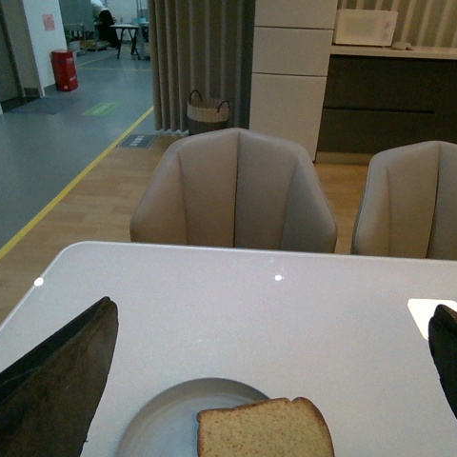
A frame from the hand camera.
To grasp the plate at (156, 419), the jaws have to slide left.
Moving straight along its axis, the tool tip reaches the level of the plate at (156, 419) after 19.1 cm.
